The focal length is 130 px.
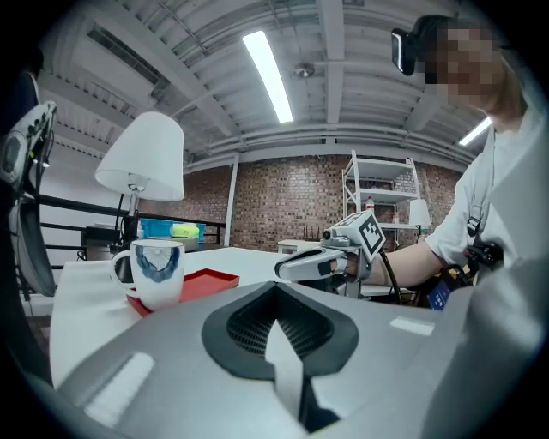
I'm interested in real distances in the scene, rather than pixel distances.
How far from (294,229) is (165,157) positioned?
2182 mm

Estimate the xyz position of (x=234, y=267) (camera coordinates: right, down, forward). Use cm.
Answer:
(-13.1, 16.4, 39.7)

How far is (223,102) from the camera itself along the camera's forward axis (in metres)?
1.727

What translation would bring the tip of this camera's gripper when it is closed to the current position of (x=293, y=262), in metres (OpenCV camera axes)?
(0.019, 0.010, 0.066)

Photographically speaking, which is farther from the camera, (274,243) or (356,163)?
(274,243)

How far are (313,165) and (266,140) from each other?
3.421ft

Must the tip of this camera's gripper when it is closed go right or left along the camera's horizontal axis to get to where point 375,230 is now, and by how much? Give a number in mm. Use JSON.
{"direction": "right", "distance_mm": 162}

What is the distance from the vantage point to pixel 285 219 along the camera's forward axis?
92.57 inches

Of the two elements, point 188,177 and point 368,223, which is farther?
point 188,177

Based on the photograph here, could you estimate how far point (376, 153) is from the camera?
2.024 meters

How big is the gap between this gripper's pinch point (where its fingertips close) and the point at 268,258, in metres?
0.499

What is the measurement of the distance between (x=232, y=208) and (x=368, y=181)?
2710mm

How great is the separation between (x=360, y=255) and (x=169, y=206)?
467.4 centimetres

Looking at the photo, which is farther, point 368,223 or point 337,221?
point 337,221

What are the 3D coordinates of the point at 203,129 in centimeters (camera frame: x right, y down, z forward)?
(-159.2, -200.0, 234.3)

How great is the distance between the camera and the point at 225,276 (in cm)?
28.1

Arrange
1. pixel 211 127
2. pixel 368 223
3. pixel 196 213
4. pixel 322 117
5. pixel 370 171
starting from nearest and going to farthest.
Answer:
pixel 368 223, pixel 370 171, pixel 322 117, pixel 211 127, pixel 196 213

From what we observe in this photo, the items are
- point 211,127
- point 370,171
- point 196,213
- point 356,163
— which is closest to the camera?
point 356,163

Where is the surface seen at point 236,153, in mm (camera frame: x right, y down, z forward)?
(-866, -1449, 2674)

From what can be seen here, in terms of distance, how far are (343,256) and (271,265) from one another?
0.338m

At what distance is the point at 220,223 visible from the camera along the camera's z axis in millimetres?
2497

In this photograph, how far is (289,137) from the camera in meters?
2.188

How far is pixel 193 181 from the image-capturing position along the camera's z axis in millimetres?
3166

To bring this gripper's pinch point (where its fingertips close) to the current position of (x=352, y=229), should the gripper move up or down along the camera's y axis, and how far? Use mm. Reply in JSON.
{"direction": "up", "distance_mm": 36}

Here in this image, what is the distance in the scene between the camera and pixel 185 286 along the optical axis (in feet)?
0.677

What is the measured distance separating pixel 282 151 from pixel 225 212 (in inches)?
70.78

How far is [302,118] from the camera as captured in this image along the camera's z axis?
2065mm
